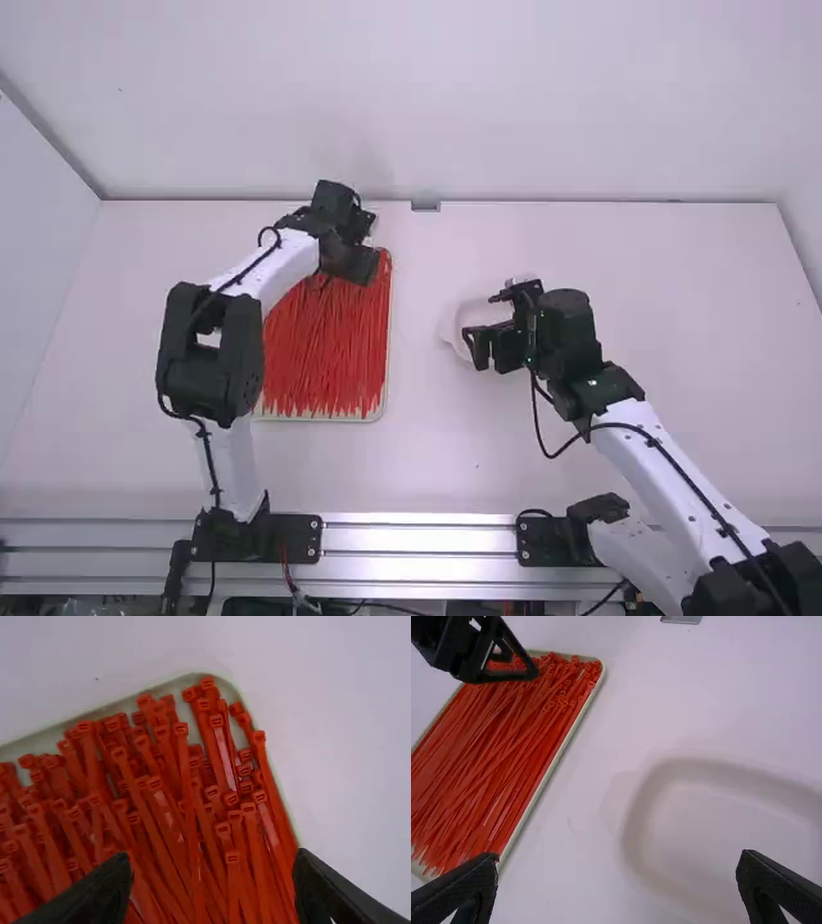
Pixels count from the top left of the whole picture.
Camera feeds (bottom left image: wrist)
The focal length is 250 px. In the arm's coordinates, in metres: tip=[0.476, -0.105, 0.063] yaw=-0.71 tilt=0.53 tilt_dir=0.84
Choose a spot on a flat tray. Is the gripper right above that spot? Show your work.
Flat tray: pixel (38, 737)
Where the gripper would land: (210, 833)
Gap right in the picture ~ -0.113 m
Gap up in the picture ~ 0.062 m
Picture right, in the arm's axes = (cos(yaw), sin(yaw)) = (cos(-0.71), sin(-0.71)) = (0.758, -0.652)
Picture up, in the arm's axes = (-sin(yaw), cos(yaw)) = (0.652, 0.758)
Move = gap right * picture right + gap up * picture up = -0.113 * (0.758, -0.652) + 0.062 * (0.652, 0.758) = (-0.045, 0.121) m
Goal = tip + move = (0.476, -0.105) + (-0.045, 0.121) = (0.431, 0.016) m
Length of the move = sqrt((-0.045)**2 + 0.121**2) = 0.129 m
Lined up (within 0.02 m)? 0.129 >= 0.02, so no
